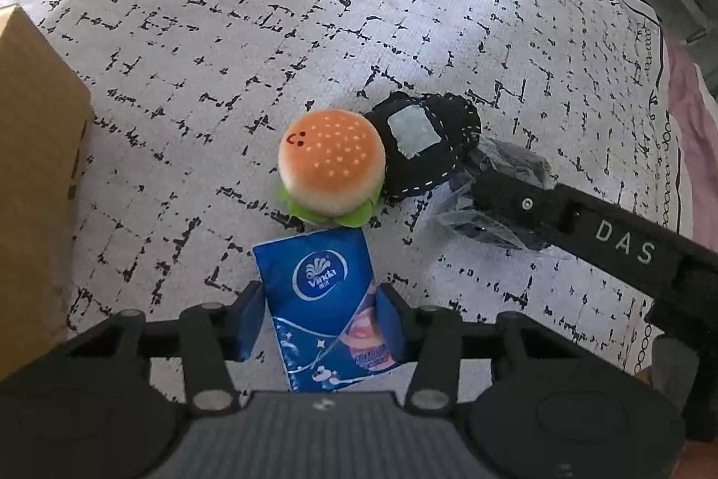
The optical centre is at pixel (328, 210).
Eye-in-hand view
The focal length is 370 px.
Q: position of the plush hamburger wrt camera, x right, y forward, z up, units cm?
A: (0.5, 16.5, 2.2)
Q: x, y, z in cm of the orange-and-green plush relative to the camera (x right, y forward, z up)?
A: (1.5, 16.6, -0.8)
